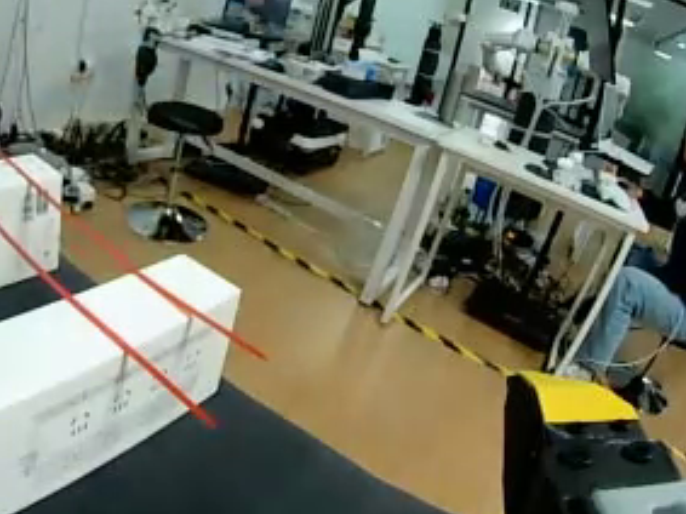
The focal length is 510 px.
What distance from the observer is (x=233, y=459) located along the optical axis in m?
0.364

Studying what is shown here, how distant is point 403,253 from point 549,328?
0.833 metres

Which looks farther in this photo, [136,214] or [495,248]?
[495,248]

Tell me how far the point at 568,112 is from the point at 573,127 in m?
0.101

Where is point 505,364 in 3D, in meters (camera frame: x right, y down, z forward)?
(0.666, 0.447, 1.974)

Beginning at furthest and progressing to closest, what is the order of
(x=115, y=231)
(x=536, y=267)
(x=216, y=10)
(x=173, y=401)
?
1. (x=216, y=10)
2. (x=536, y=267)
3. (x=115, y=231)
4. (x=173, y=401)

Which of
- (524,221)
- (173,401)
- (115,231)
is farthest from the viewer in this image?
(524,221)

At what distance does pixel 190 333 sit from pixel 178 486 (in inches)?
4.51

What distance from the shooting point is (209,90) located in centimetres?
354.0

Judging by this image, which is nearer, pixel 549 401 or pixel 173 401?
pixel 549 401

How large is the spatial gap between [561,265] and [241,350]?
225.4cm

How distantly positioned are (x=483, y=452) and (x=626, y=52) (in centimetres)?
516.9

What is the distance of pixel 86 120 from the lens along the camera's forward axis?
2748 mm

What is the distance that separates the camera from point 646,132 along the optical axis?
16.151 feet

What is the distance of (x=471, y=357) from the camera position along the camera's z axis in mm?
1962

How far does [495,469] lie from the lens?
1.466m

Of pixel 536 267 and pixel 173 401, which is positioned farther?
pixel 536 267

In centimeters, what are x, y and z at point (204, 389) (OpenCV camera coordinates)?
(-10.6, 10.9, 39.4)

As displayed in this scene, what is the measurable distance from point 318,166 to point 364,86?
1608mm

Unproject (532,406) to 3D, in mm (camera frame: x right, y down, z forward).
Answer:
(37, 29, 90)

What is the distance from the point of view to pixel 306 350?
1.726 m

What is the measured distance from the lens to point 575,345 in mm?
1648

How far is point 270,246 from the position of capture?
7.535 ft
